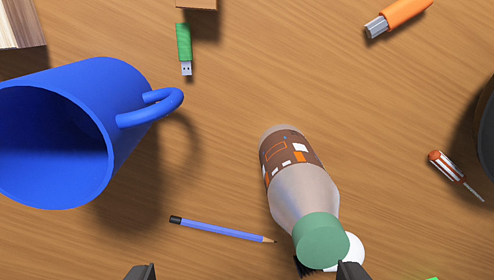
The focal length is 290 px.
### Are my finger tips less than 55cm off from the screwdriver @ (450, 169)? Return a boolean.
true

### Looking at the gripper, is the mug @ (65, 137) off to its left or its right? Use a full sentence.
Measured against the claw, the mug @ (65, 137) lies left.

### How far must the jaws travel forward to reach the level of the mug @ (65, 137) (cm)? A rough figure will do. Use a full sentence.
Depth-wise, along the approach, the mug @ (65, 137) lies in front of the fingers by 14cm.

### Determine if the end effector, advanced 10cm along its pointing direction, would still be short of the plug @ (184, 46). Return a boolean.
true

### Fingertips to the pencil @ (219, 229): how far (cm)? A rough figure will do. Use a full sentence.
The pencil @ (219, 229) is located 20cm from the end effector's fingertips.

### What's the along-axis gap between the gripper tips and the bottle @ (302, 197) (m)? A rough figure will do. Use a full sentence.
The remaining forward travel before the fingers are even with the bottle @ (302, 197) is 0.06m.

